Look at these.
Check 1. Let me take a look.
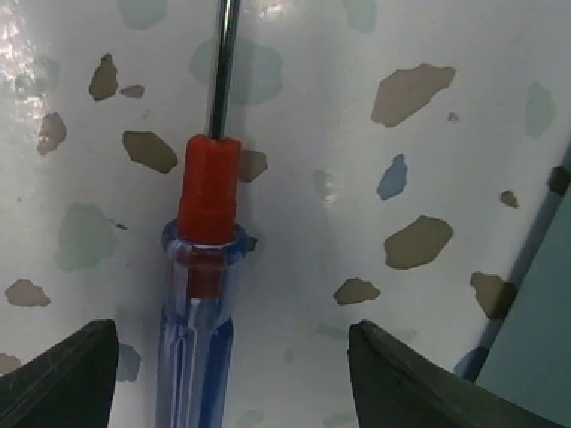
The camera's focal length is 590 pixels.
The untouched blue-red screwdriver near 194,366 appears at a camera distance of 14.4 cm.
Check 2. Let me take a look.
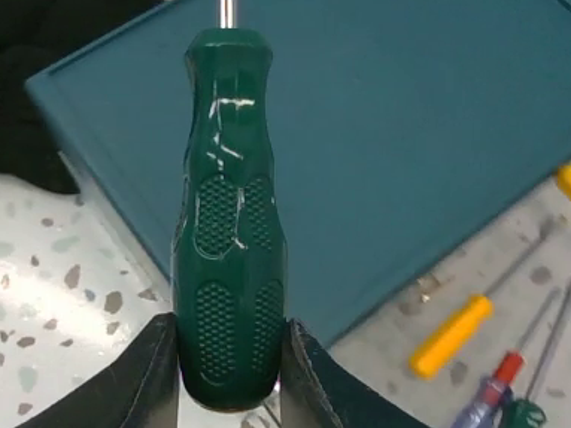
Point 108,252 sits 47.6 cm from the camera.
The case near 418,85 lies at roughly 37.2 cm from the camera.
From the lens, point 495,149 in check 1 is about 15.3 cm away.
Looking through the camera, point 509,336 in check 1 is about 16.6 cm away.
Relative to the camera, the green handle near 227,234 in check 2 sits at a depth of 12.4 cm.
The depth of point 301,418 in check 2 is 8.4 cm.
